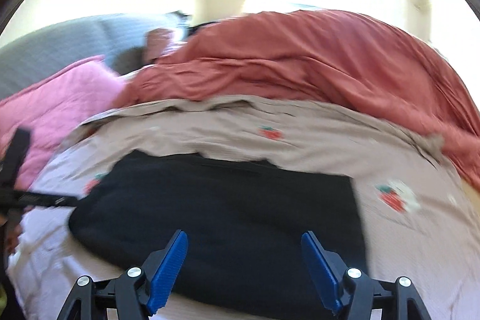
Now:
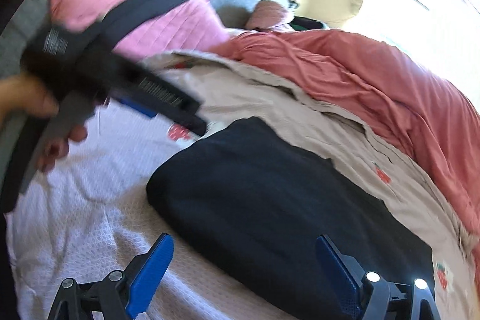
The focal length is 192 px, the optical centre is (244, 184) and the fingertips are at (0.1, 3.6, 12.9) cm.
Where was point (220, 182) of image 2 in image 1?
[103, 209]
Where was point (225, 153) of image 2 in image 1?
[105, 189]
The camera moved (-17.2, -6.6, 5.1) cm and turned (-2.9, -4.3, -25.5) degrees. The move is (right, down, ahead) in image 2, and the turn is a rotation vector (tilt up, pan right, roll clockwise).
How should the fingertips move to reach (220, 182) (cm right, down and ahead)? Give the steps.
Match in image 1: (103, 209)
Lens distortion: too large to triangulate
Depth ≈ 20.1 cm
Right of the camera = (x − centre x) × depth / focal length = (220 − 244) × 20.1 / 192 = -2.5 cm
Down from the camera = (y − centre y) × depth / focal length = (182 − 184) × 20.1 / 192 = -0.2 cm
From the fingertips = (right, down, depth) − fingertips = (-2.5, -0.2, 20.1) − (0.1, 3.6, 12.9) = (-2.6, -3.8, 7.2) cm
Would closing now pinch that exact spot? no
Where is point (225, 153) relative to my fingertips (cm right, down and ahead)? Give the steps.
Match in image 1: (105, 189)
Lens distortion: too large to triangulate
Depth ≈ 22.7 cm
Right of the camera = (x − centre x) × depth / focal length = (225 − 244) × 22.7 / 192 = -2.2 cm
Down from the camera = (y − centre y) × depth / focal length = (153 − 184) × 22.7 / 192 = -3.7 cm
From the fingertips = (right, down, depth) − fingertips = (-2.2, -3.7, 22.7) − (0.1, 3.6, 12.9) = (-2.3, -7.3, 9.8) cm
Would closing now pinch that exact spot? no
